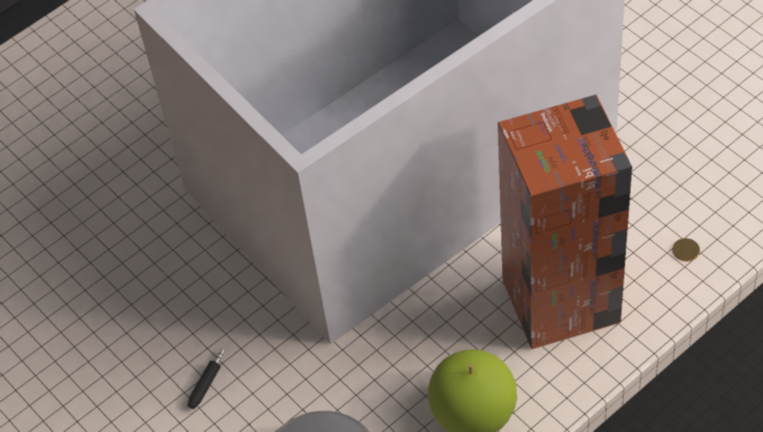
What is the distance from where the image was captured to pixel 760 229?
53.01 inches

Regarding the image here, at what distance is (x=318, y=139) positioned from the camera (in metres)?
1.430

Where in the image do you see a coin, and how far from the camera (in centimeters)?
[686,249], 133.8 centimeters

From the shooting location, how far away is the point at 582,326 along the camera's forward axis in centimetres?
129.2

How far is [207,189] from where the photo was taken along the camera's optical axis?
4.440 feet

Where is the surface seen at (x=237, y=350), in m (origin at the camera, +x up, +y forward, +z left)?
(-0.104, 1.317, 0.111)

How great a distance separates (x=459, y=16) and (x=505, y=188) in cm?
31.8

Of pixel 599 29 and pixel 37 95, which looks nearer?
pixel 599 29

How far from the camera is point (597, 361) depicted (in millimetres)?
1288

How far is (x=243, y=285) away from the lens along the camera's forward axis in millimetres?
1352

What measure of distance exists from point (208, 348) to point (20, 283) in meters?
0.172

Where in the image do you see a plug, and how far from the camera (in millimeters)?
[204,382], 1292 millimeters

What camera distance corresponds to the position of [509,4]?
4.601ft

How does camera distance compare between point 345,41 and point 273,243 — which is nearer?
point 273,243

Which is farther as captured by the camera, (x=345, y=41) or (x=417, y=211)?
(x=345, y=41)

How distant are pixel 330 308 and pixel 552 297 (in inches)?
6.59

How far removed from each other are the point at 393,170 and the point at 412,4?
269 millimetres

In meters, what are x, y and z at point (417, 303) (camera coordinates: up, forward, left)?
(-0.069, 1.330, -0.028)

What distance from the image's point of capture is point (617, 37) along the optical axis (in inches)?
51.23
